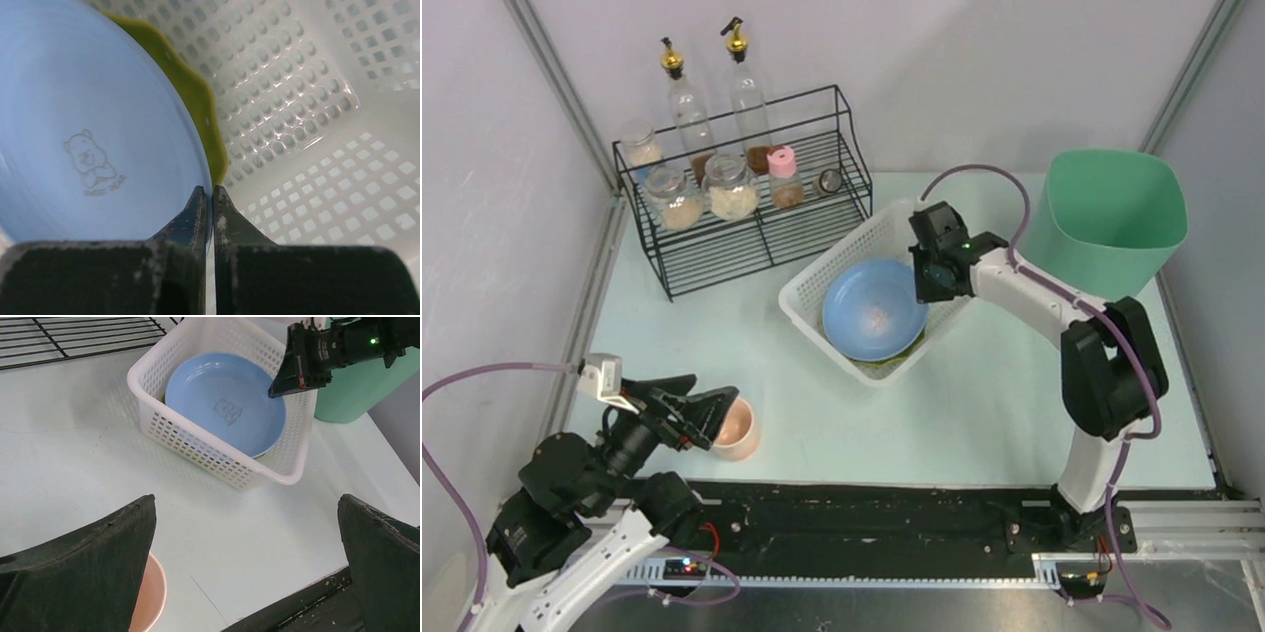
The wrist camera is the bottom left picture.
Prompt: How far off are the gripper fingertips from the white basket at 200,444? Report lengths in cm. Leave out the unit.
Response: 28.2

